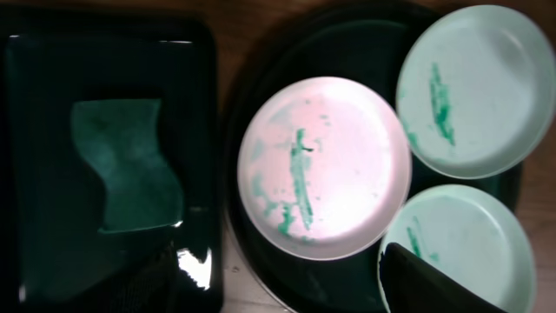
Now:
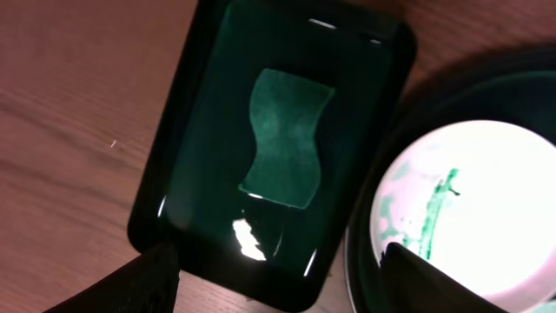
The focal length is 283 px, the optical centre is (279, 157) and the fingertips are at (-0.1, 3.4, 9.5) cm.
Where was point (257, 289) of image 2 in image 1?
out of view
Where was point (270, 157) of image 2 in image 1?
[120, 188]
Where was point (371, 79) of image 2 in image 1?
[192, 78]
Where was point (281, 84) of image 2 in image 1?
[100, 113]
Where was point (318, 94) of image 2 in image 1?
[143, 110]
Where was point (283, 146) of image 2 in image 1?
[129, 172]
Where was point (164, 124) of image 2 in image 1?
out of view
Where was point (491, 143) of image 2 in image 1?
[316, 98]
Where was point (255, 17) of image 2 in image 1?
[43, 53]
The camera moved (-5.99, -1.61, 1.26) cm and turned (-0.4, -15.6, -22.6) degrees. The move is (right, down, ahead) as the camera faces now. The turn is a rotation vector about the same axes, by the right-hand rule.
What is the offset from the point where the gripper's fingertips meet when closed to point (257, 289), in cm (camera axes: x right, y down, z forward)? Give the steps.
In image 1: out of view, so can't triangulate
Depth by eye ≈ 27.8 cm
Right of the camera = (x - centre x) × depth / focal length = (257 - 279) × 27.8 / 283 = -2.2 cm
Down from the camera = (y - centre y) × depth / focal length = (289 - 157) × 27.8 / 283 = 13.0 cm
Offset = (right, down, depth) - fingertips = (-2.2, 13.0, 27.8) - (-0.1, 3.4, 9.5) = (-2.1, 9.6, 18.3) cm
Between the fingers? no
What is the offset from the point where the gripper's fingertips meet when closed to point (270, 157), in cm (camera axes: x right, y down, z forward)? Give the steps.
In image 1: (120, 188)
Lens distortion: small
Without the rotation = (120, 188) rotated by (0.4, 15.6, 22.6) degrees = (209, 140)
Shift in x = 209 - 270 = -61 px
Pixels from centre = 209 - 279 = -70 px
Depth = (focal length × move right - pixels from centre × move ahead) / shift = (283 × (-5.99) - (-70) × 1.26) / (-61) = (-1695.17 - (-88.2)) / (-61) = -1606.97 / (-61) = 26.3 cm
Right of the camera = (x - centre x) × depth / focal length = (270 - 279) × 26.3 / 283 = -0.8 cm
Down from the camera = (y - centre y) × depth / focal length = (157 - 157) × 26.3 / 283 = 0.0 cm
Offset = (right, down, depth) - fingertips = (-0.8, 0.0, 26.3) - (-0.1, 3.4, 9.5) = (-0.7, -3.4, 16.8) cm
Between the fingers? no
